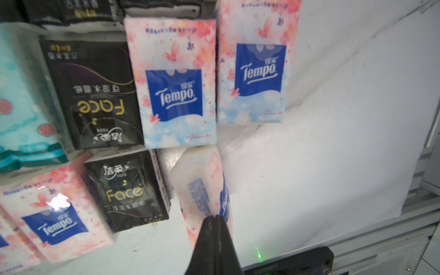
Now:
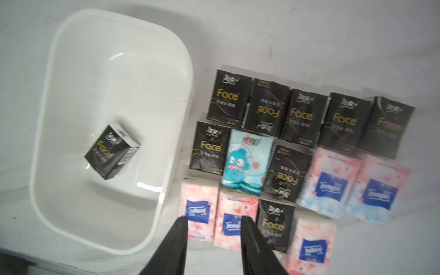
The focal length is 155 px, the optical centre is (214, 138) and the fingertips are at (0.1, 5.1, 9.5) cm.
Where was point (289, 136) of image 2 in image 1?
[44, 7]
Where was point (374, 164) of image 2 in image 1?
[235, 11]
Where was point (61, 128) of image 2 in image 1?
out of view
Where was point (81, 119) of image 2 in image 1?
out of view
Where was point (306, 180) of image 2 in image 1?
[138, 98]
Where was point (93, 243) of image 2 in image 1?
out of view
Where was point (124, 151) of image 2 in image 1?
out of view
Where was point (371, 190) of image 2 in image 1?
[246, 67]
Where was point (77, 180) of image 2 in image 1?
out of view
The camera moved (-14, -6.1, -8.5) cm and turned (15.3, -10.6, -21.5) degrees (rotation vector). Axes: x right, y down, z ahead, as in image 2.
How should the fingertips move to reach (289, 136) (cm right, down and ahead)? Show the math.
Match in image 1: (44, 7)
Lens distortion: small
Corrected for the turn = (44, 7) rotated by (-15.3, 10.6, 21.5) degrees = (152, 44)
Parallax in x = 152 − 289 = -137 px
Pixels from centre = 152 − 214 = -62 px
Depth = (focal length × move right − pixels from centre × move ahead) / parallax = (155 × (-14) − (-62) × (-8.5)) / (-137) = (-2170 − 527) / (-137) = -2697 / (-137) = 19.7 cm
Right of the camera = (x − centre x) × depth / focal length = (289 − 214) × 19.7 / 155 = 9.5 cm
Down from the camera = (y − centre y) × depth / focal length = (136 − 138) × 19.7 / 155 = -0.3 cm
Offset = (right, down, depth) − fingertips = (9.5, -0.3, 19.7) − (0.1, 5.1, 9.5) = (9.4, -5.4, 10.2) cm
Between the fingers? no
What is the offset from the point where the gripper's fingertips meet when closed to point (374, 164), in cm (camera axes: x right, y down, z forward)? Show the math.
Match in image 1: (235, 11)
Lens distortion: small
Corrected for the turn = (235, 11) rotated by (-15.3, 10.6, 21.5) degrees = (294, 82)
Parallax in y = 82 − 164 = -82 px
Pixels from centre = 82 − 138 = -56 px
Depth = (focal length × move down − pixels from centre × move ahead) / parallax = (155 × (-6.1) − (-56) × (-8.5)) / (-82) = (-945.5 − 476) / (-82) = -1421.5 / (-82) = 17.3 cm
Right of the camera ≈ 18.0 cm
Down from the camera ≈ 2.8 cm
Offset = (right, down, depth) − fingertips = (18.0, 2.8, 17.3) − (0.1, 5.1, 9.5) = (17.9, -2.3, 7.8) cm
Between the fingers? no
